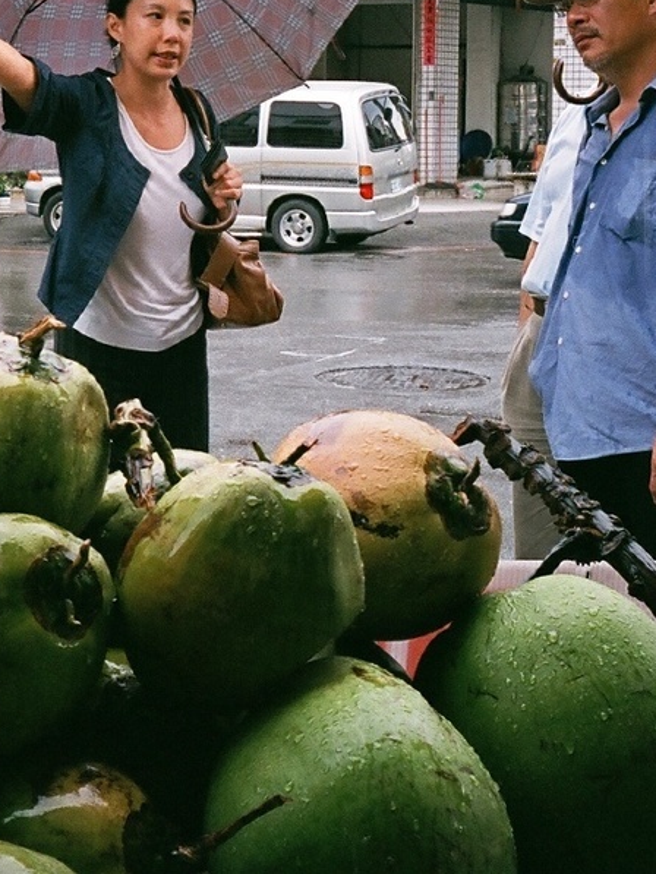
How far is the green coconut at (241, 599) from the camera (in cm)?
159.1
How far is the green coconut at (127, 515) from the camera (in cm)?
190.5
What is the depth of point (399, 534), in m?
1.801
